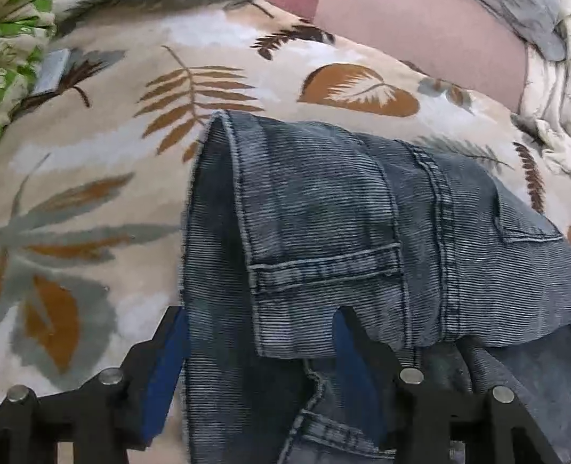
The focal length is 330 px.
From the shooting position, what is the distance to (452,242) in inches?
5.69

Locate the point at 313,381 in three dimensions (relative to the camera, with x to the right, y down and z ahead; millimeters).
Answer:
(13, 67, 136)

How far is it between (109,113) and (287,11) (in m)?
0.311

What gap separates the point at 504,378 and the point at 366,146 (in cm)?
14.8

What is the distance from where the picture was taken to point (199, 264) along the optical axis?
15.1 cm

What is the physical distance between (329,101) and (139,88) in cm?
17.8

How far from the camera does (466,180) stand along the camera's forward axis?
0.156 m

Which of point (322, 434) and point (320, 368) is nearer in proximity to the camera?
point (322, 434)

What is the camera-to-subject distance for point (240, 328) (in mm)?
142

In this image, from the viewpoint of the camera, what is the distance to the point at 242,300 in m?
0.149

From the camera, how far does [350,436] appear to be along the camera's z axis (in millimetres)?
119

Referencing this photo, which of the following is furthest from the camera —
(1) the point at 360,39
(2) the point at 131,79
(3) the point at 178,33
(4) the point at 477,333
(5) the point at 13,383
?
(1) the point at 360,39

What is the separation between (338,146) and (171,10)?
0.303 meters

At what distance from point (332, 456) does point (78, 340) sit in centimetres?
12.4

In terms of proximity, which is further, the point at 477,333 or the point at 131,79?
the point at 131,79

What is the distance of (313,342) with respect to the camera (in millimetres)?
133

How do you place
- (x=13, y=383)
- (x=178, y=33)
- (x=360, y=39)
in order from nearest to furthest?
(x=13, y=383), (x=178, y=33), (x=360, y=39)

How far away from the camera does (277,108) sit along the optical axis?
269 millimetres

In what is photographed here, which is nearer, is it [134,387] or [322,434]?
[134,387]

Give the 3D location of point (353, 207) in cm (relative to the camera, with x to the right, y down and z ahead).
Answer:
(2.9, -1.0, 13.6)

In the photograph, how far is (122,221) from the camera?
16.5 centimetres

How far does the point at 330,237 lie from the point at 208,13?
345 millimetres

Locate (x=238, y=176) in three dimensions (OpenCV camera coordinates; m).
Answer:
(-0.019, -0.023, 0.130)
